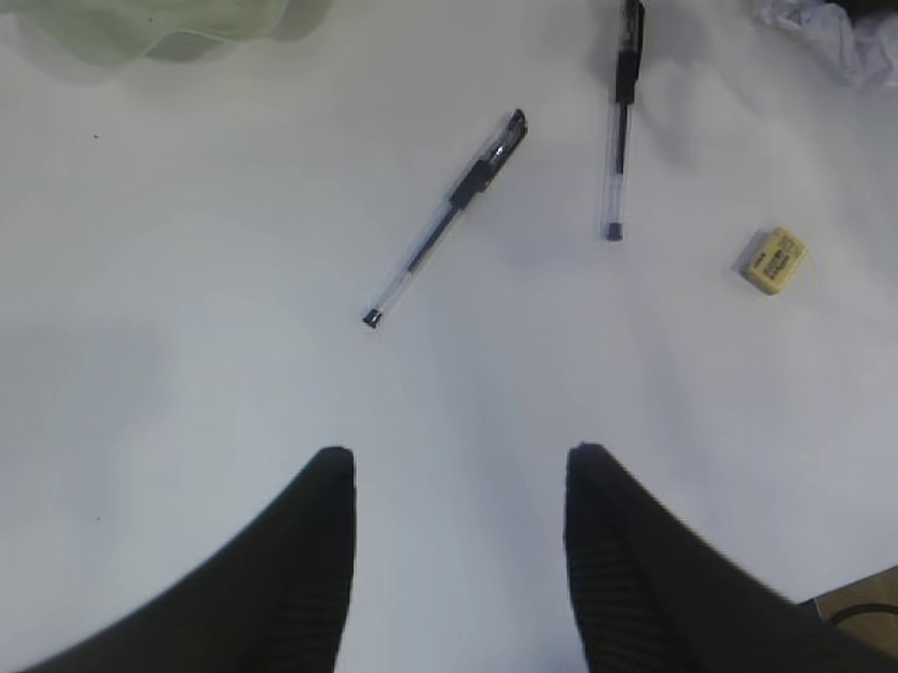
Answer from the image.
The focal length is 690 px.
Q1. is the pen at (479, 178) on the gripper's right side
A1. Yes.

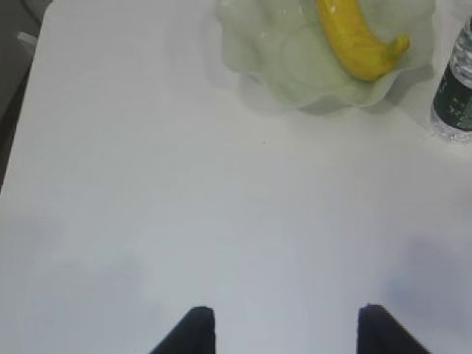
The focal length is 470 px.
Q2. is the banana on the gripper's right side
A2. Yes.

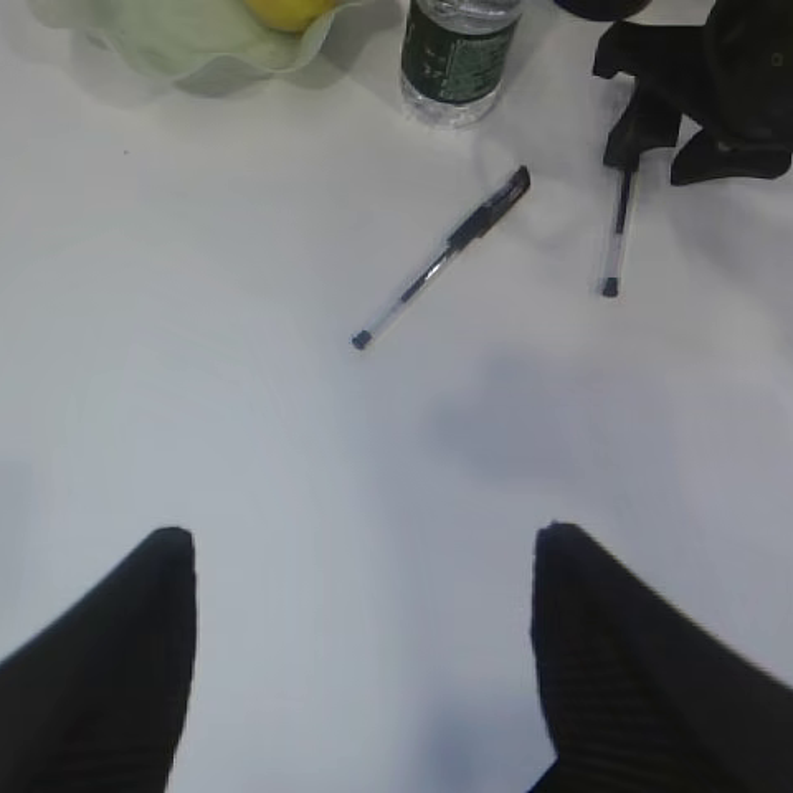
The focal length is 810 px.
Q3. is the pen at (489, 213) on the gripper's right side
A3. Yes.

